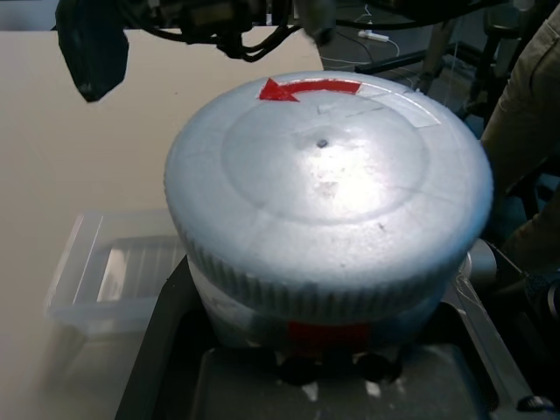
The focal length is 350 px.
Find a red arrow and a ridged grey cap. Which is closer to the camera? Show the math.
Red arrow: pixel (273, 91), depth ~ 8.0 cm
Ridged grey cap: pixel (325, 206), depth ~ 5.9 cm
Compare the depths: 5.9 < 8.0
Answer: ridged grey cap
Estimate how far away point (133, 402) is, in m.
0.064
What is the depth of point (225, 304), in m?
0.067
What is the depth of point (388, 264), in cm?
5.3
